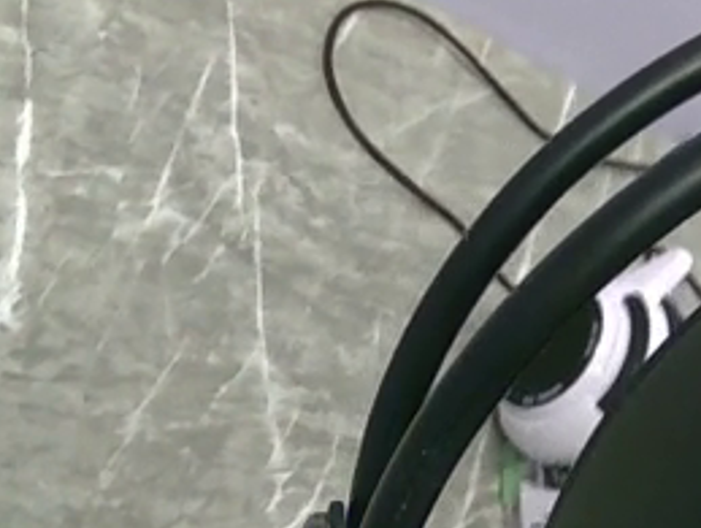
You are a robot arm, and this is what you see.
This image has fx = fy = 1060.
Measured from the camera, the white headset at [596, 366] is forty-seven centimetres away.
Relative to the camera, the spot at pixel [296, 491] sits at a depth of forty-six centimetres.
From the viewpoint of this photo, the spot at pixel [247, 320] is forty-eight centimetres away.
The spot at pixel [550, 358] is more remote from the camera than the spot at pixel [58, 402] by seven centimetres.
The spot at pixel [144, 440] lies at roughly forty-three centimetres from the camera.
